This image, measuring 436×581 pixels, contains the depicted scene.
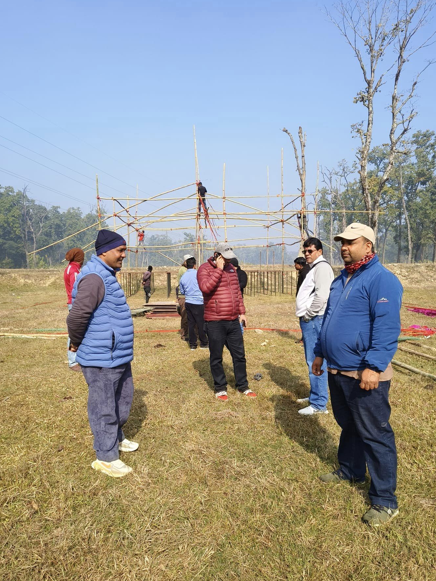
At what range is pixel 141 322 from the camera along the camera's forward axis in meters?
10.7

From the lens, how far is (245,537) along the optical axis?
92.3 inches

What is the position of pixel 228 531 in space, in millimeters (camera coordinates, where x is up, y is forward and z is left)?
(-1676, 2399, -76)

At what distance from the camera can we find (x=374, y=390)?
2.38 m

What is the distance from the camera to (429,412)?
13.9 feet

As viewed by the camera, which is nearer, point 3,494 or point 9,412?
point 3,494

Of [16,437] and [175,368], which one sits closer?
[16,437]

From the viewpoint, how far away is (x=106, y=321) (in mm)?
2875

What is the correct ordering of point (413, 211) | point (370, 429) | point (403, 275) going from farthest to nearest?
point (413, 211) > point (403, 275) > point (370, 429)

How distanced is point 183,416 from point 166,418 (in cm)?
19

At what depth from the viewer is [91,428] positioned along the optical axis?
3.09 metres

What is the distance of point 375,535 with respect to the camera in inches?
92.0

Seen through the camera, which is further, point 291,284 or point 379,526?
point 291,284

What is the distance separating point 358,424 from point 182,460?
1.68 meters

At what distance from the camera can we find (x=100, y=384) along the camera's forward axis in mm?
2910

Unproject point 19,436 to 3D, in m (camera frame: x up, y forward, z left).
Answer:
(-1.57, 3.67, 2.12)

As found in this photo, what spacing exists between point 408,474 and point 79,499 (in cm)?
274

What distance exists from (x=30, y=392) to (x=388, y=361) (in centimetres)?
468

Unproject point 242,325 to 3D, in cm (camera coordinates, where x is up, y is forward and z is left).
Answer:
(-53, 523, -36)

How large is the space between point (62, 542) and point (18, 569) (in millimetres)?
271

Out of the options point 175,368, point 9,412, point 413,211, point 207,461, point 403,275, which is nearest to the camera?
point 207,461

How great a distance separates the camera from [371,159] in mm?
50979

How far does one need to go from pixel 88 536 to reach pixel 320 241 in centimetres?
375
